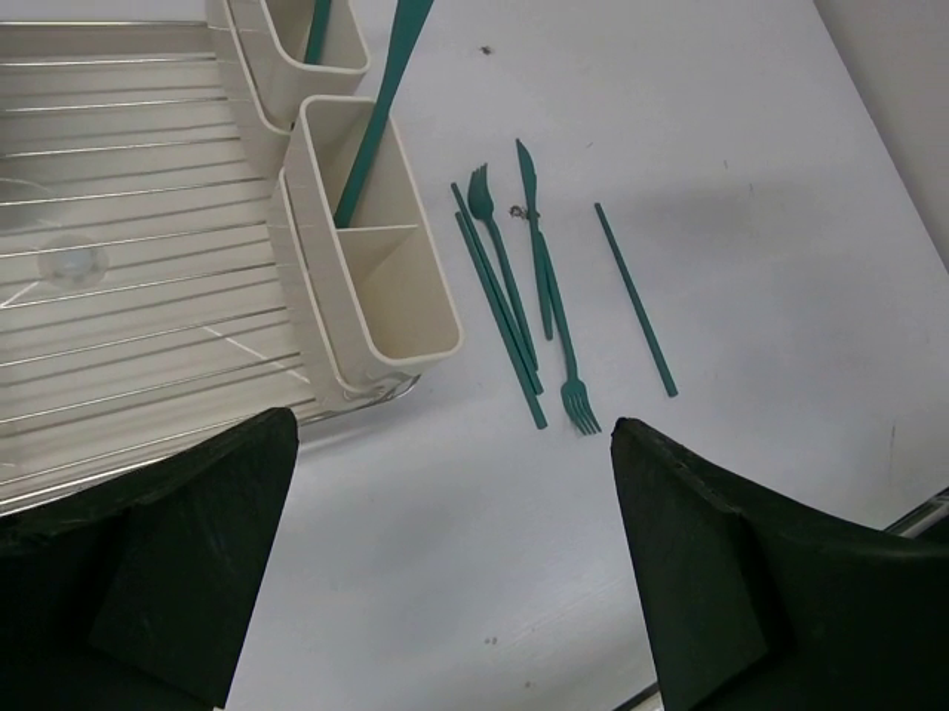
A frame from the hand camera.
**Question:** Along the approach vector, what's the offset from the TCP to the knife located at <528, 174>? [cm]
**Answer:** 37.5 cm

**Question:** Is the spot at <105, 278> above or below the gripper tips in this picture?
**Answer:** Above

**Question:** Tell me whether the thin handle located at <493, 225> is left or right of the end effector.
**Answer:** Right

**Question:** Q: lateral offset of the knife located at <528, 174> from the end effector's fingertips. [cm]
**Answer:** 5.1 cm to the right

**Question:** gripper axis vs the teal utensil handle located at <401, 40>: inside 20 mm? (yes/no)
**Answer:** No

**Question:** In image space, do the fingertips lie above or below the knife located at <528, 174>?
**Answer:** Below

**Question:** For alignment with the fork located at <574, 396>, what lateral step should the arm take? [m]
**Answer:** 0.085 m to the right

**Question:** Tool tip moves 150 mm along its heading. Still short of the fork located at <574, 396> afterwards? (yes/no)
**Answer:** Yes

